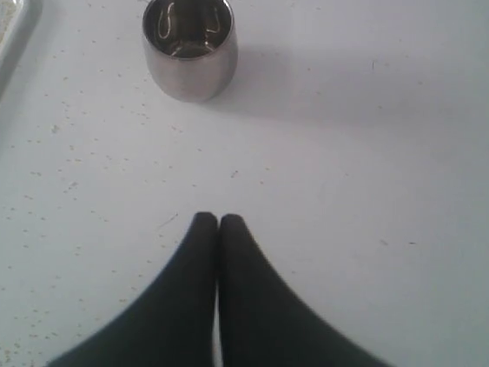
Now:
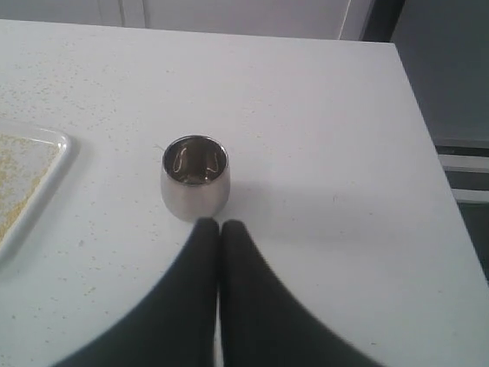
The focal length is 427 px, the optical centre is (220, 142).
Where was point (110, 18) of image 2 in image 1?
out of view
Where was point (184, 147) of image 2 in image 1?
[171, 2]
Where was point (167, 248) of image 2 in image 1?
[160, 133]
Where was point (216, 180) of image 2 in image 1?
[219, 49]
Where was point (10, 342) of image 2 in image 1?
out of view
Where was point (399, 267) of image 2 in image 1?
[452, 150]
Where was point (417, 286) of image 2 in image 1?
[472, 173]
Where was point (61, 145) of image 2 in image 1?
[16, 1]
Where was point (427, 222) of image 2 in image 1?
out of view
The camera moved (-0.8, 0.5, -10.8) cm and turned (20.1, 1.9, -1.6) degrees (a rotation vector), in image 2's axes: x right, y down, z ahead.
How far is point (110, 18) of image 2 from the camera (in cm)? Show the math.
Match in image 1: out of view, so can't triangulate
Estimated depth ≈ 116.0 cm
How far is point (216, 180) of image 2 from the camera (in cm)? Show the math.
Match in image 1: (219, 49)
Lens distortion: small
Corrected for the turn = (219, 49) rotated by (-20.1, -1.9, 1.6) degrees = (205, 200)
Disparity in y = 200 - 180 = 20 px
Pixels from centre = 200 - 142 = 58 px
Depth = (focal length · move down - pixels from centre · move ahead) / disparity = (427 · 0.5 - 58 · (-10.8)) / 20 = (213.5 - (-626.4)) / 20 = 839.9 / 20 = 42.0 cm
